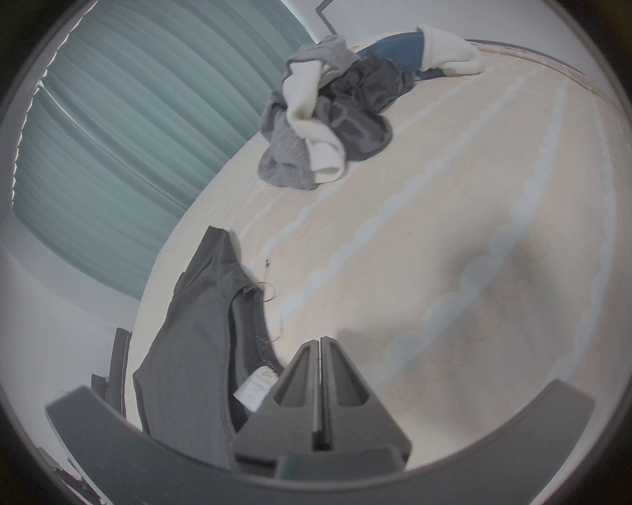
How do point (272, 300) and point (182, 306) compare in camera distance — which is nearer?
point (272, 300)

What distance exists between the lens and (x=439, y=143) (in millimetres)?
123

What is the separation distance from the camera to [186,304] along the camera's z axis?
22.9cm

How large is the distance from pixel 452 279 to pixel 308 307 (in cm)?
9.7

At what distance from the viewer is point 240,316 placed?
0.132 metres

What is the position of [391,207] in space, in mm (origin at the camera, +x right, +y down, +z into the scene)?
(60, -35, 125)

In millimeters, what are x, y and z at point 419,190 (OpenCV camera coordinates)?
(81, -48, 116)

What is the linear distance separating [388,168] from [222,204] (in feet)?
1.361

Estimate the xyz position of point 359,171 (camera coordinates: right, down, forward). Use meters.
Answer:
(0.047, -0.085, 0.166)

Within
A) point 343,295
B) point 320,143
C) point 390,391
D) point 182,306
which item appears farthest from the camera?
point 182,306

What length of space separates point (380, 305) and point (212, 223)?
0.414m

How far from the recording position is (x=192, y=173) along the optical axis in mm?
1114

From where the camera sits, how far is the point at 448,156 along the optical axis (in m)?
0.113

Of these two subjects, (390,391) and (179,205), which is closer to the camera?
(390,391)

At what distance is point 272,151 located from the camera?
0.661 ft

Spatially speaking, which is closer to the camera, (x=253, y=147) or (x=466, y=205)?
(x=466, y=205)

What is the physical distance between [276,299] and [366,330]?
8.2 cm

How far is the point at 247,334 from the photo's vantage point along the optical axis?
12.2cm

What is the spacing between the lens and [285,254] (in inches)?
6.52

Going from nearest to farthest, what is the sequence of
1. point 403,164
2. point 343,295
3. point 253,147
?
point 343,295
point 403,164
point 253,147

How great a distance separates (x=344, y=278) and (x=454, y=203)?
3.73 inches

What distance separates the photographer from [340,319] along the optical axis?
0.351 ft

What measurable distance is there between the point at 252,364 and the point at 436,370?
4.73 inches
